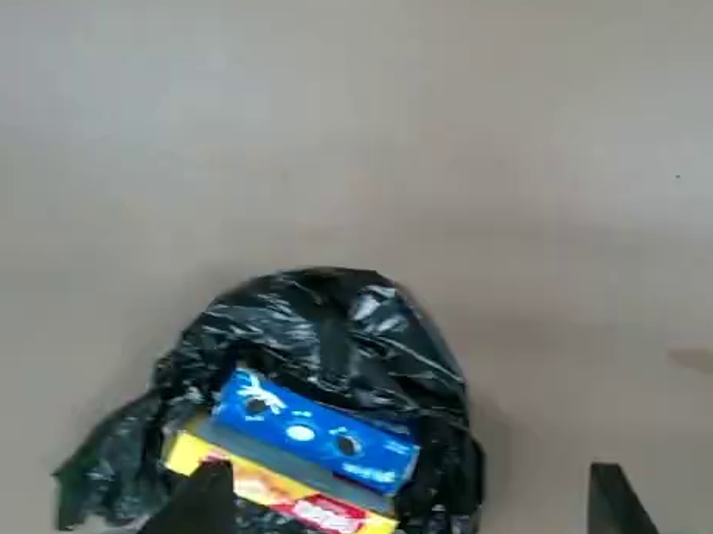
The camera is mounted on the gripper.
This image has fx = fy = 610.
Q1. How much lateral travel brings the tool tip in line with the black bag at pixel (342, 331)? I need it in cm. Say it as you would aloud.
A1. eight centimetres left

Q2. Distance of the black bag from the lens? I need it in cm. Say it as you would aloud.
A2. forty-eight centimetres

